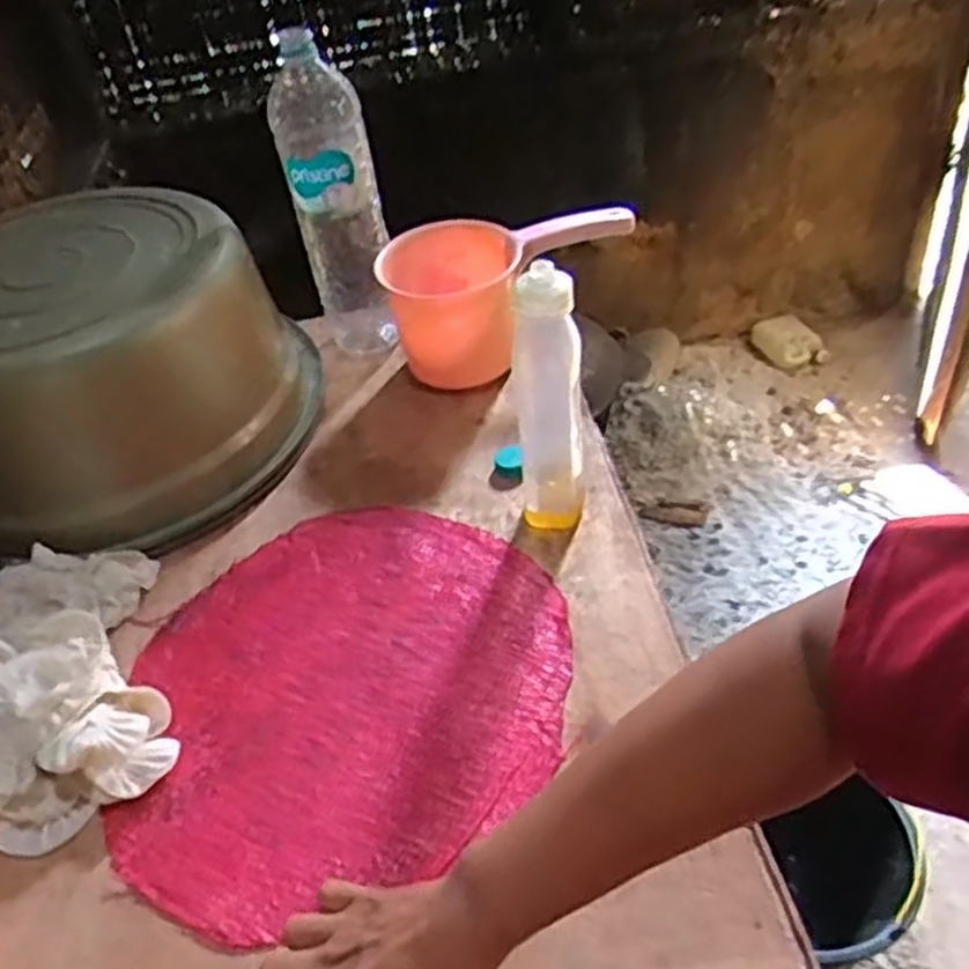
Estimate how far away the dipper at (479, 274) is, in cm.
91.4
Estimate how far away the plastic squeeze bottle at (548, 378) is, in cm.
67.9
